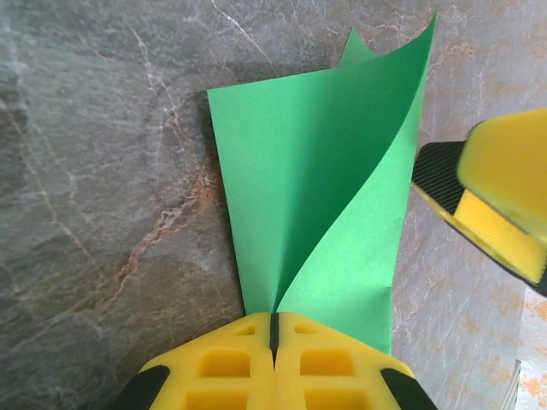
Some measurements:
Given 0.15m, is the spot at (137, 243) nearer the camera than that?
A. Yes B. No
A. Yes

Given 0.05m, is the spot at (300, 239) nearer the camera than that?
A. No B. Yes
A. No

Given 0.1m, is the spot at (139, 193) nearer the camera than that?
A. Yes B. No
A. Yes

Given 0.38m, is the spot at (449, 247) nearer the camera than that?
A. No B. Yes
B. Yes

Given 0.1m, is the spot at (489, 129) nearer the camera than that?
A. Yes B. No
A. Yes

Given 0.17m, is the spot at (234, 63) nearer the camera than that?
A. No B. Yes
B. Yes

